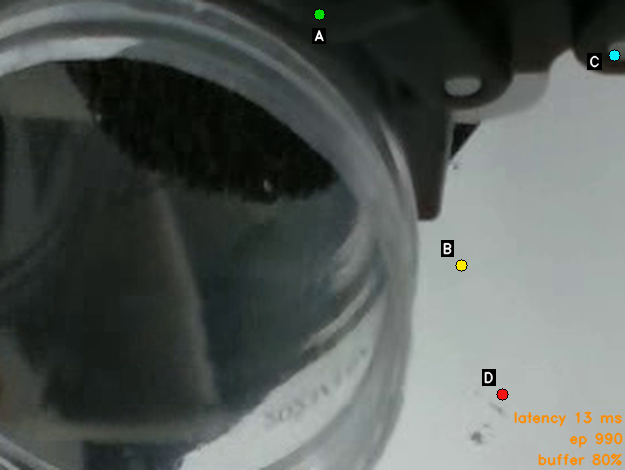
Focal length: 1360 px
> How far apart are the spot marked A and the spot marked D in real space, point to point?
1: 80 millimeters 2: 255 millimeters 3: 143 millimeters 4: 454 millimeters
4
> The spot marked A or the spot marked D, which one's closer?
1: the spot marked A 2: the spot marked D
1
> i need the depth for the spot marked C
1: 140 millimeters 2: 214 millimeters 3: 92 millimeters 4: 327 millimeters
1
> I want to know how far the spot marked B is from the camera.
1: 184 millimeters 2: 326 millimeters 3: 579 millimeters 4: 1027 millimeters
3
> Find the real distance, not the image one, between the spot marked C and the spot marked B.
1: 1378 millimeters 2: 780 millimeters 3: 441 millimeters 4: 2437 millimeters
3
